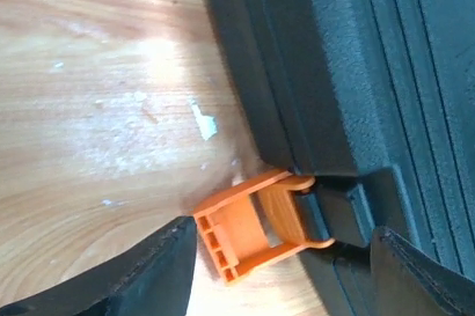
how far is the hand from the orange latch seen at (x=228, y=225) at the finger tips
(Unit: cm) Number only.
4
